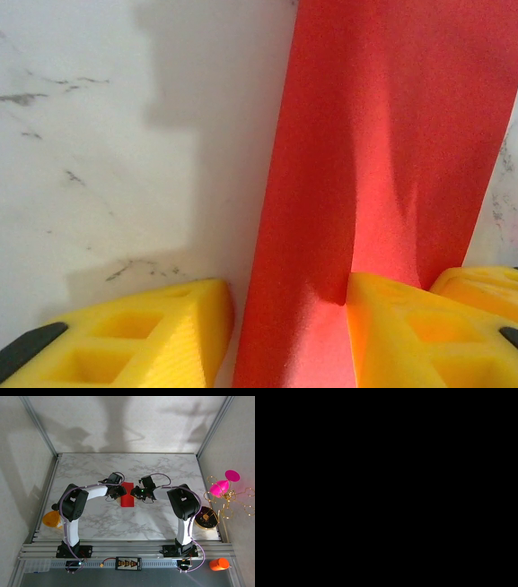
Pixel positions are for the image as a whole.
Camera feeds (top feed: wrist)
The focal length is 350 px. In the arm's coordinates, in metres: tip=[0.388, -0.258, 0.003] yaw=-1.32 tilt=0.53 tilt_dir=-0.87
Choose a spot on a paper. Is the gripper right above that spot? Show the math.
Paper: at (397, 101)
Going straight down, the gripper lands at: (282, 289)
Gap right in the picture ~ 0.031 m
Gap up in the picture ~ 0.050 m
Picture right, in the arm's axes = (cos(yaw), sin(yaw)) = (cos(-1.32), sin(-1.32)) = (0.248, -0.969)
Picture up, in the arm's axes = (-sin(yaw), cos(yaw)) = (0.969, 0.248)
Move = gap right * picture right + gap up * picture up = 0.031 * (0.248, -0.969) + 0.050 * (0.969, 0.248) = (0.056, -0.018) m
New position = tip + move = (0.388, -0.258) + (0.056, -0.018) = (0.444, -0.276) m
Length of the move = sqrt(0.056**2 + (-0.018)**2) = 0.059 m
Lined up (within 0.02 m)? 0.059 >= 0.02, so no
